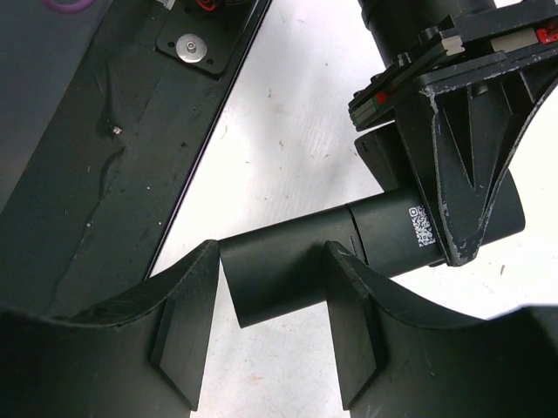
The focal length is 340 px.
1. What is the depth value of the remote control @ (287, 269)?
Approx. 5.8 inches.
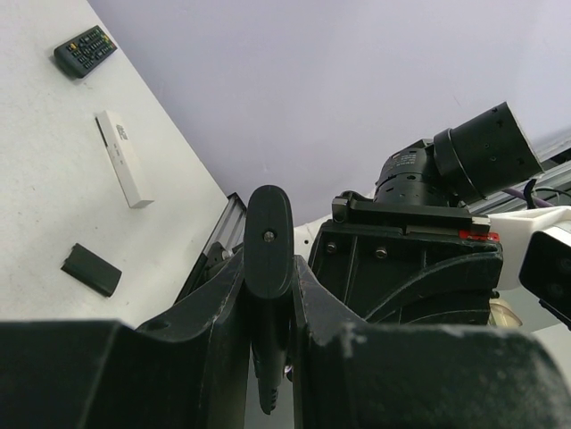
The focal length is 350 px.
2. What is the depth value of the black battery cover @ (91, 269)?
Approx. 15.4 inches.
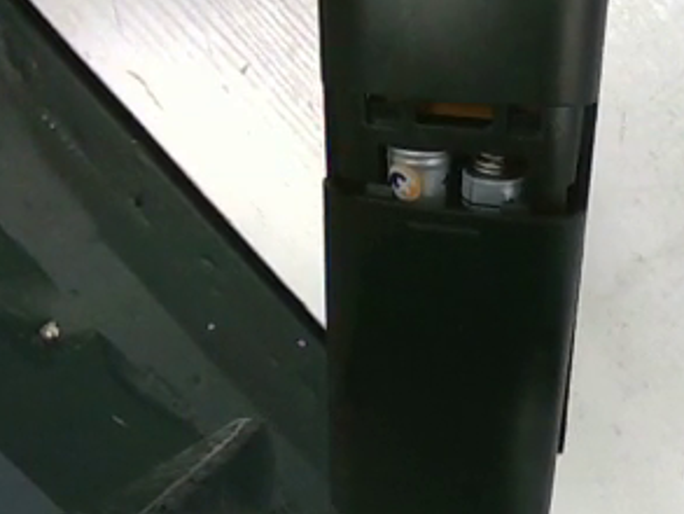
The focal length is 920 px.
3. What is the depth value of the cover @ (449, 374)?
Approx. 5.7 inches.
